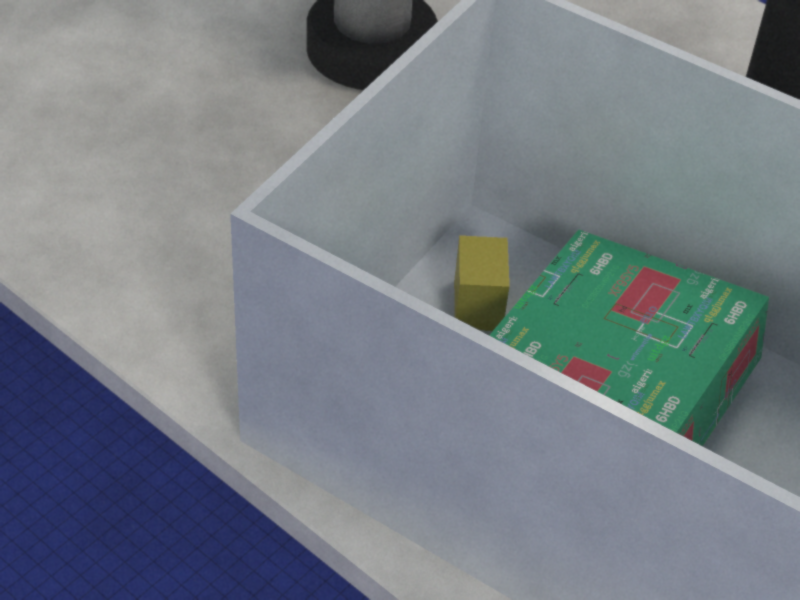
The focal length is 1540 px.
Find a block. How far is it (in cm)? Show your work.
Position in the image: (481, 281)
Edges: (454, 282), (509, 284)
Apparent size = sqrt((509 - 454)^2 + (284 - 282)^2) = 55 px
True size: about 3.9 cm
Depth = focal length * true size / apparent size = 1540 * 3.9 / 55 = 109.2 cm
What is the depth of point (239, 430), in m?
1.07
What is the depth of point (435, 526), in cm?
98.7
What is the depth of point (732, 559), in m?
0.83
